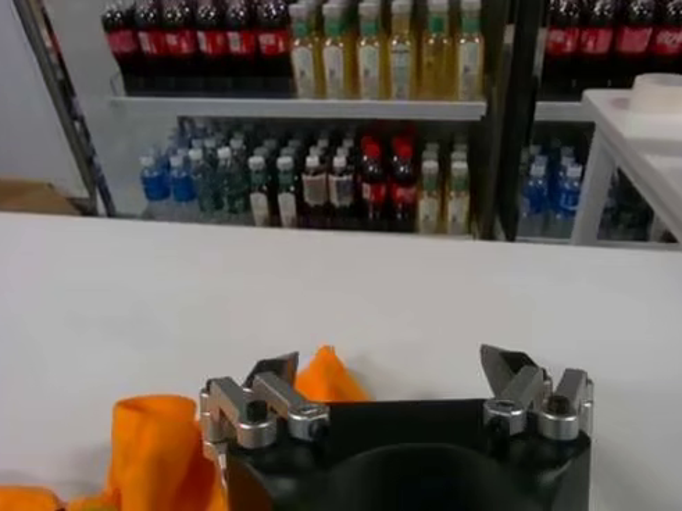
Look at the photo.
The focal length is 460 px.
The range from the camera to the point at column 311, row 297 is 12.4 in.
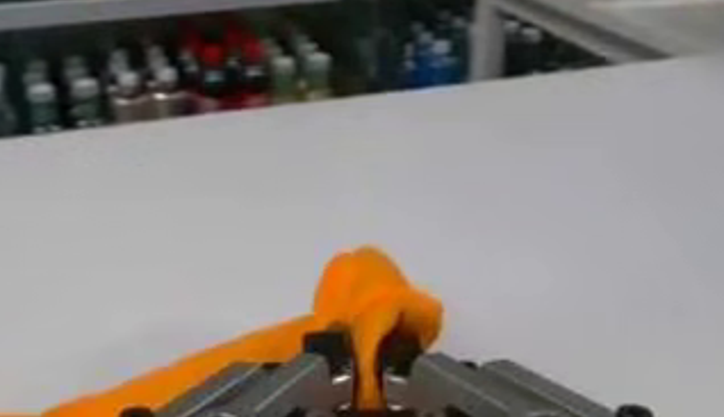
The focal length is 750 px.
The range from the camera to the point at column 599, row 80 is 27.8 in.
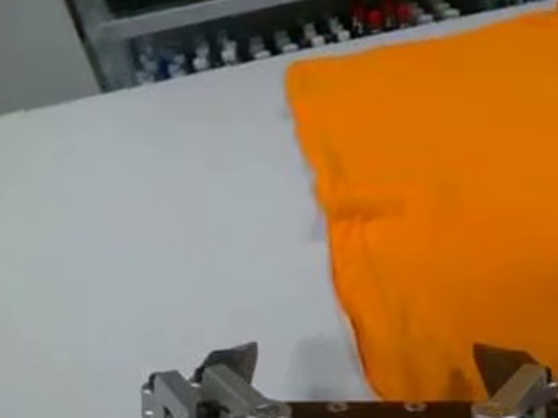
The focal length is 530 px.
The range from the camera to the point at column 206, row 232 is 14.9 in.
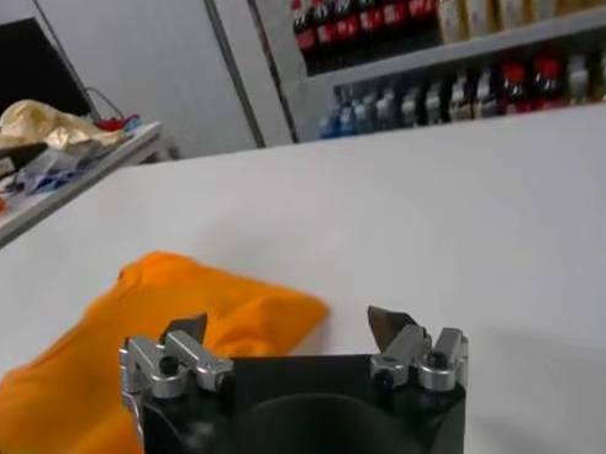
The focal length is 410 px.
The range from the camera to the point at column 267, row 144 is 90.7 in.
